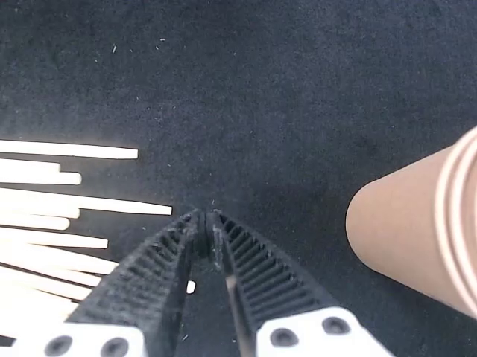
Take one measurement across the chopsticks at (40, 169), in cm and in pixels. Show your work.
Actual size ≈ 1.1 cm
Edge pixels: (39, 183), (41, 161)
Apparent size = √((41 − 39)² + (183 − 161)²) = 22 px
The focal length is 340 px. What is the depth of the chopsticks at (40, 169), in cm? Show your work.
Depth = focal length × actual size ÷ apparent size = 340 × 1.1 ÷ 22 = 17.0 cm
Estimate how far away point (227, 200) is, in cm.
17.3
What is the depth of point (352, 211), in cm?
16.9
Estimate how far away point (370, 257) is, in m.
0.155
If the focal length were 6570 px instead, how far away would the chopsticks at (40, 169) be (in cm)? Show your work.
Depth = focal length × actual size ÷ apparent size = 6570 × 1.1 ÷ 22 = 328.5 cm
